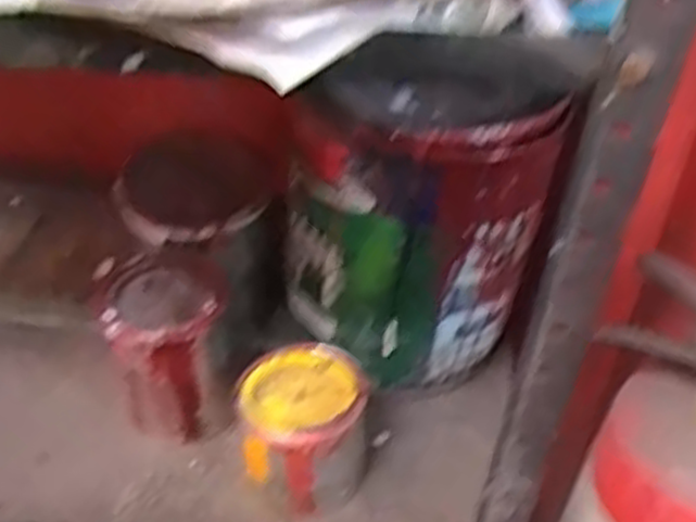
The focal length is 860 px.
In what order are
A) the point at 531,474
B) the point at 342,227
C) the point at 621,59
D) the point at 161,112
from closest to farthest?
the point at 621,59 → the point at 531,474 → the point at 342,227 → the point at 161,112

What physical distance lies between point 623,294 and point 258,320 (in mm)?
275

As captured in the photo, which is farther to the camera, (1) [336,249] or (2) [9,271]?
(2) [9,271]

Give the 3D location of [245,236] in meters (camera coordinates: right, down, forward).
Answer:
(-0.064, -0.016, 0.551)

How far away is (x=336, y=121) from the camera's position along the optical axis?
47.7cm

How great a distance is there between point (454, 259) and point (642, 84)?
210mm

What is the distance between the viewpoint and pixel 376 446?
55.8 centimetres

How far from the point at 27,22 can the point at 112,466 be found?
321 millimetres

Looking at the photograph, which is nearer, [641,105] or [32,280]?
[641,105]

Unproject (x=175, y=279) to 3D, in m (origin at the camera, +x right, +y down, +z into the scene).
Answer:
(-0.105, 0.011, 0.538)

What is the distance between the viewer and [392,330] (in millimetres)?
538

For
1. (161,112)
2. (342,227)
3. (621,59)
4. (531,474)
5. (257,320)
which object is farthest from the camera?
(161,112)

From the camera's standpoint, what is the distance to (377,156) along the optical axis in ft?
1.513

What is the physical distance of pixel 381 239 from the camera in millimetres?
500

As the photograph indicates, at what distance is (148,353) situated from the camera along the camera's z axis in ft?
1.640

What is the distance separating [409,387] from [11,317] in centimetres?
29.1

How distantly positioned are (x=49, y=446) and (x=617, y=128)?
415 mm

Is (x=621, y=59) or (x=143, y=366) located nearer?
(x=621, y=59)

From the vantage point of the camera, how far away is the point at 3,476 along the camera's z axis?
1.757ft

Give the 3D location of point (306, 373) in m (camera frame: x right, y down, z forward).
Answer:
(-0.024, 0.068, 0.519)

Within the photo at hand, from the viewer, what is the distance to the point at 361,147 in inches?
17.99

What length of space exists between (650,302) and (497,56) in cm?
49.5

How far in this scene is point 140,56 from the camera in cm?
31.9
